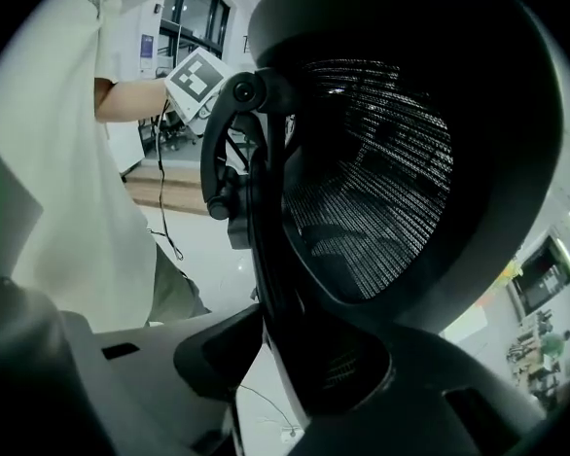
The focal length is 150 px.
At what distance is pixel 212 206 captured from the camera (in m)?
0.23

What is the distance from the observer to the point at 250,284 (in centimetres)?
109.4

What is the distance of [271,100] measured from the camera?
0.485ft

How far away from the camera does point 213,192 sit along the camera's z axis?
0.758 ft

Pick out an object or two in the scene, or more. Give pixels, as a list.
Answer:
- backrest (380, 179)

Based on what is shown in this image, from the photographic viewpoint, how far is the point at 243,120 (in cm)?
21.3

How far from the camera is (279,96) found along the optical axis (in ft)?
0.47

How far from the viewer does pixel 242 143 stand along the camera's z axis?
2.09 metres
